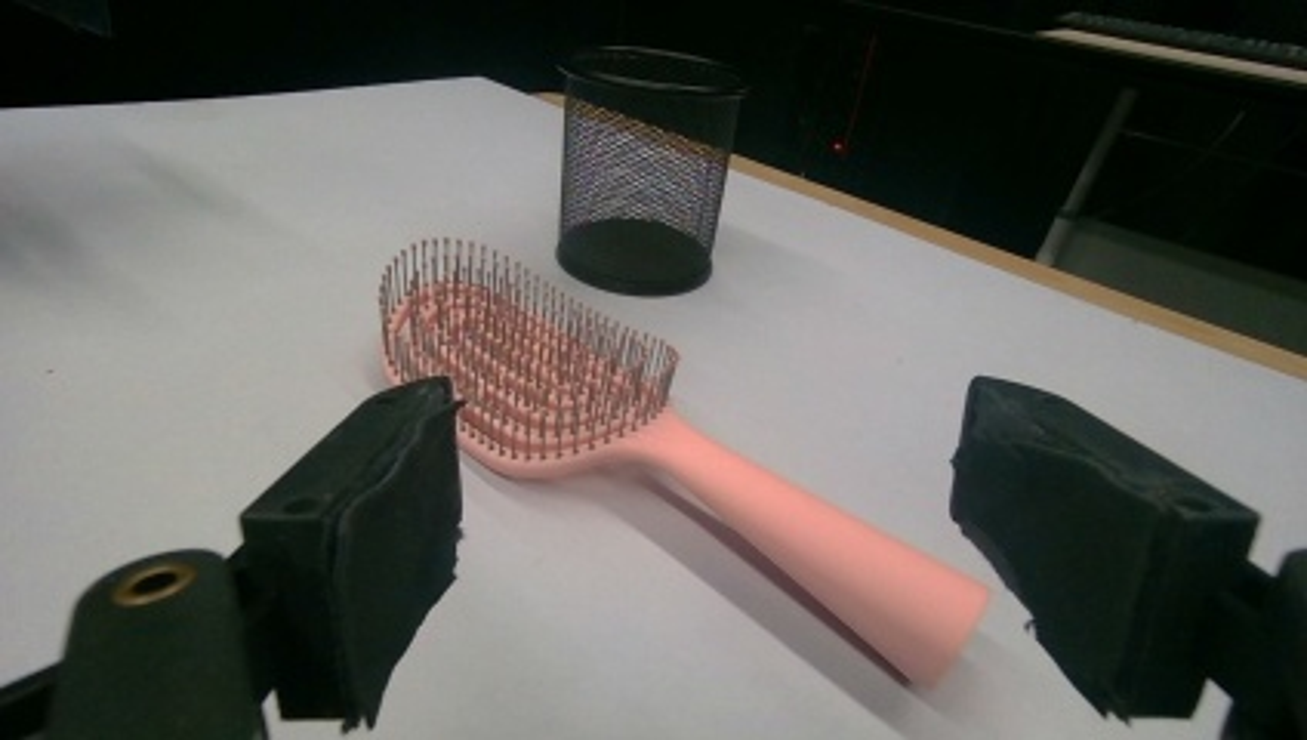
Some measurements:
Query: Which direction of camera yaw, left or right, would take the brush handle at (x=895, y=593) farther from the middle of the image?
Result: Left.
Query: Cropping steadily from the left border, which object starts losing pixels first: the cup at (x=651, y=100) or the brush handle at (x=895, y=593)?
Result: The cup.
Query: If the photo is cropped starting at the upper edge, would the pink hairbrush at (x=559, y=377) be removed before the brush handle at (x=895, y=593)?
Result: Yes.
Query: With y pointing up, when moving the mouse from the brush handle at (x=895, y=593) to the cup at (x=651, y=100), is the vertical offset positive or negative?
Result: Positive.
